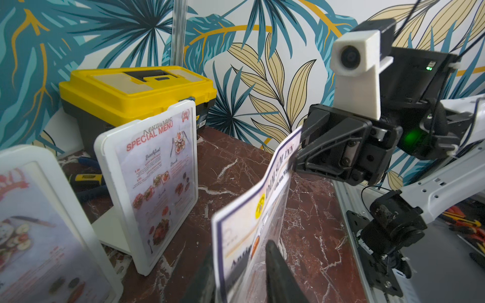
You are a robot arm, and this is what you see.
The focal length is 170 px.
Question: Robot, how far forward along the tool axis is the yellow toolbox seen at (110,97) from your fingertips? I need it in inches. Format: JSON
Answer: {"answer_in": 9.8}

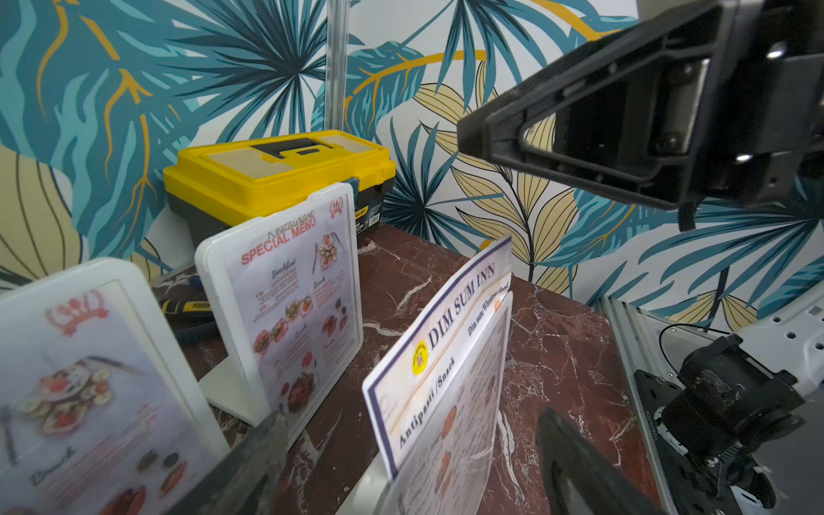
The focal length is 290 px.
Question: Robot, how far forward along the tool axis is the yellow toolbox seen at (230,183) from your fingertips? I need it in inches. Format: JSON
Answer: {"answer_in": 11.0}

